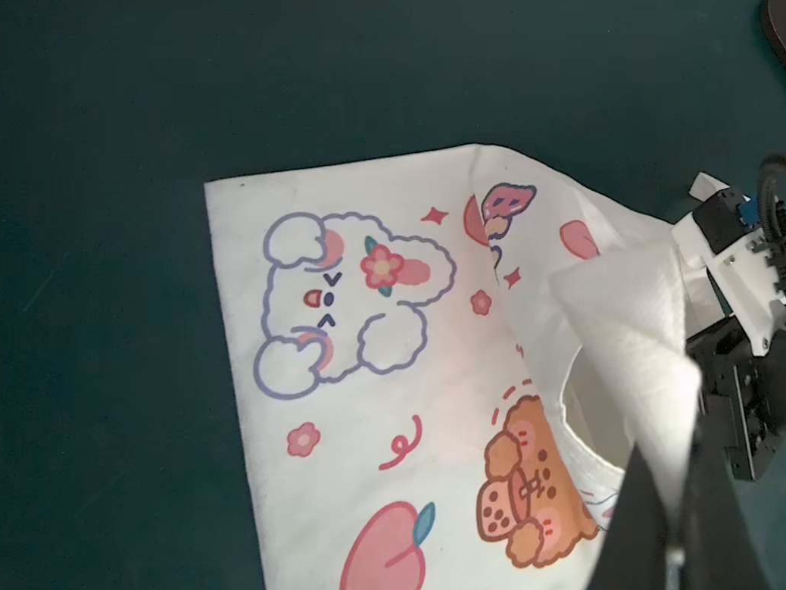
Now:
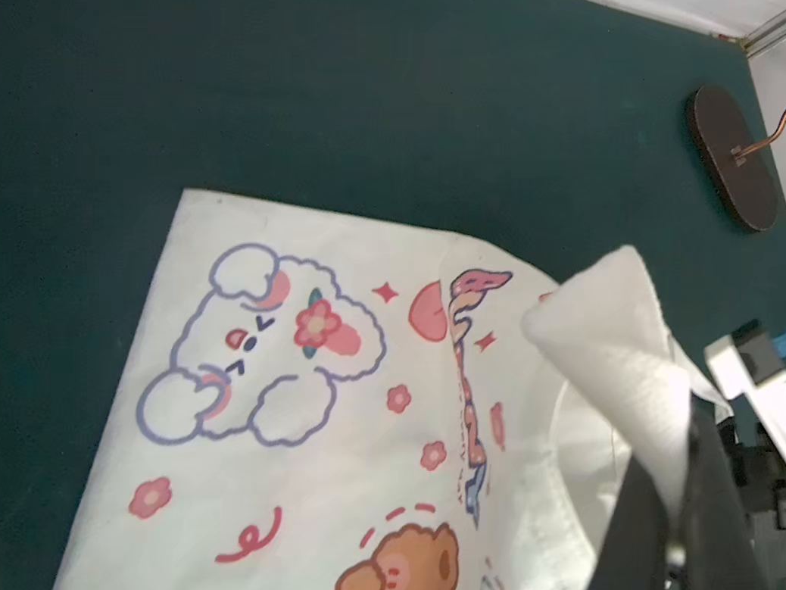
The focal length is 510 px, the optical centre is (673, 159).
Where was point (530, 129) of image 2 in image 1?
[609, 49]
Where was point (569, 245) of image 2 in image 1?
[660, 154]
